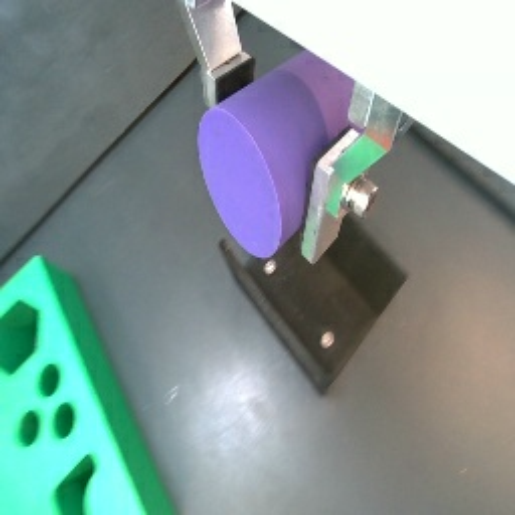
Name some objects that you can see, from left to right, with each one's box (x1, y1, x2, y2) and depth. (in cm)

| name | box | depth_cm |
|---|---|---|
| green shape sorter board | [0, 258, 173, 515] | 25.6 |
| black metal bracket | [219, 215, 406, 392] | 29.8 |

